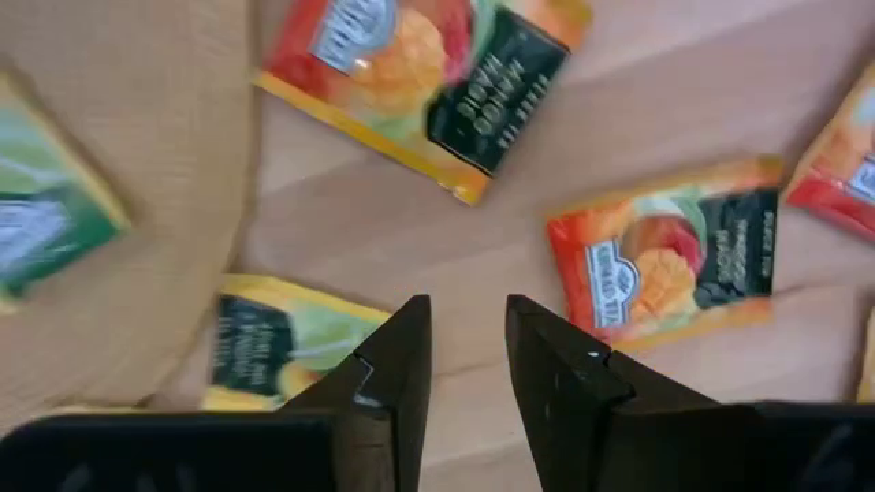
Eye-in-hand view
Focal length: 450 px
Which of the image's two halves, right or left, should you print if you want the red-pink sachet near (666, 267) out of the print? Answer: Left
In the camera image, is it false that the green-and-yellow sachet near (275, 347) isn't on the red-pink sachet near (666, 267)'s right? Answer: No
If I rotate the picture 90 degrees clockwise, is the gripper above or below the green-and-yellow sachet near (275, 347)? Answer: Below
